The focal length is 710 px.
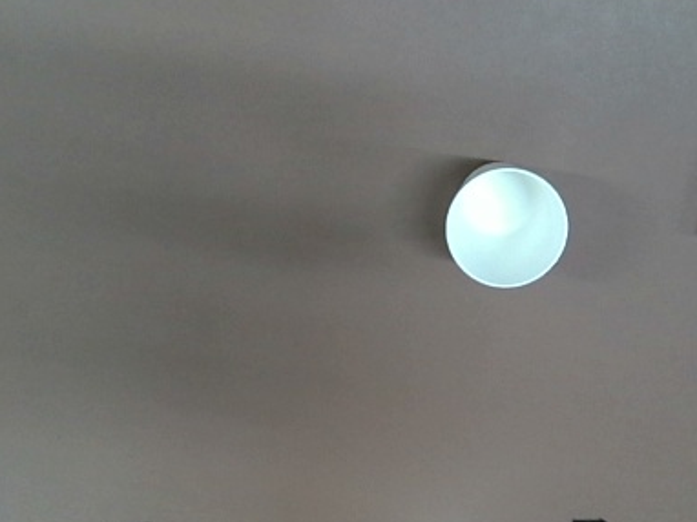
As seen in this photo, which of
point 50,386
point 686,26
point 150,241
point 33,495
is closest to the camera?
point 686,26

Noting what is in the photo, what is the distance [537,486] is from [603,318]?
0.158 metres

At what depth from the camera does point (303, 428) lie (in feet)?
1.935

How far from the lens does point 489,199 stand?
0.498 m

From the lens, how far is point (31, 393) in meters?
0.614

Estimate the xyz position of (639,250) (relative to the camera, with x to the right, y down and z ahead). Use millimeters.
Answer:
(216, -8, 507)

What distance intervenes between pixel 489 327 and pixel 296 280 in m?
0.154

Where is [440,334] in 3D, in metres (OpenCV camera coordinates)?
(0.073, 0.058, 0.548)

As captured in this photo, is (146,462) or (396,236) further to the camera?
(146,462)

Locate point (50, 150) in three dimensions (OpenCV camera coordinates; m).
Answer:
(-0.220, -0.082, 0.544)

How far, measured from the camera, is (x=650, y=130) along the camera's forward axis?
0.481 meters

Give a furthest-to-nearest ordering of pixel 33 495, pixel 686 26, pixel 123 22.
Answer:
pixel 33 495 > pixel 123 22 > pixel 686 26

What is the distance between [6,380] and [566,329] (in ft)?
1.521

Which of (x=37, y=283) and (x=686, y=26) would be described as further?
(x=37, y=283)

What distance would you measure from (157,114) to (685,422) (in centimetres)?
47.1

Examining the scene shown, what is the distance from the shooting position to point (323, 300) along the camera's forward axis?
1.811 ft

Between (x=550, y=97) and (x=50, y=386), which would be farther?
(x=50, y=386)

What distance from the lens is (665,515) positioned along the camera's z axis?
0.571m

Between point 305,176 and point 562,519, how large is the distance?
1.180 feet

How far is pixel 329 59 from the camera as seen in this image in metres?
0.497

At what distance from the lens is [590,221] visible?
1.659 ft

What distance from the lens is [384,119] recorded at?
19.85 inches

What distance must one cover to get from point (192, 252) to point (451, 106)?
8.87 inches
